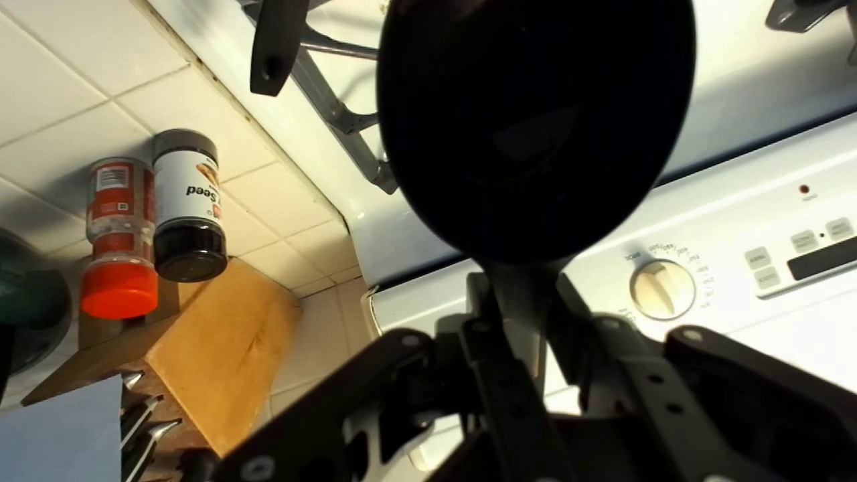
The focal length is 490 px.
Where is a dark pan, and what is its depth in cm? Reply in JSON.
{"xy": [535, 227], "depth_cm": 16.0}
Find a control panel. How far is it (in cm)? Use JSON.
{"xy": [730, 288], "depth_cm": 40.3}
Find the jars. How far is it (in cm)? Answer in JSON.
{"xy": [190, 187], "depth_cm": 34.2}
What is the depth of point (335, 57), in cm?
37.3
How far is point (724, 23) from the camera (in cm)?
43.6
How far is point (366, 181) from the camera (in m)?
0.500
